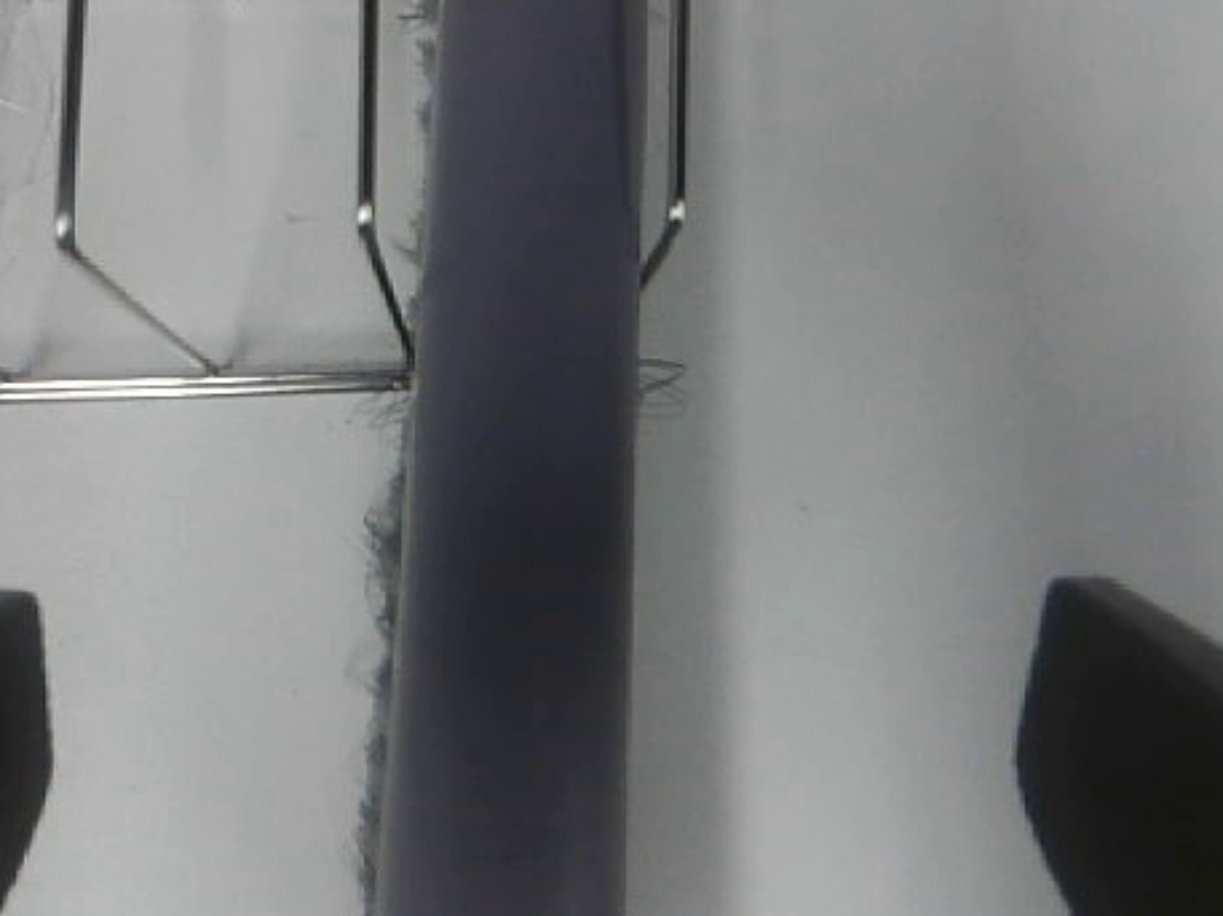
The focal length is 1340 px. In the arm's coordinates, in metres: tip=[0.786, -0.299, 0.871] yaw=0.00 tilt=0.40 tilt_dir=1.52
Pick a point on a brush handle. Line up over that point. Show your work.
Brush handle: at (520, 408)
Spot straight below the gripper: (517, 597)
Error right in the image ≈ 0.001 m
Error up in the image ≈ 0.023 m
Image right, in the arm's axes = (cos(yaw), sin(yaw)) = (cos(0.00), sin(0.00)) = (1.000, 0.000)
Image up, in the arm's axes = (-sin(yaw), cos(yaw)) = (0.000, 1.000)
Move = error right × image right + error up × image up = 0.001 × (1.000, 0.000) + 0.023 × (0.000, 1.000) = (0.001, 0.023) m
New position = tip + move = (0.786, -0.299) + (0.001, 0.023) = (0.787, -0.276) m
Distance to move = √(0.001² + 0.023²) = 0.023 m
Lined up before moving (within 0.02 m)? 0.023 ≥ 0.02, so no
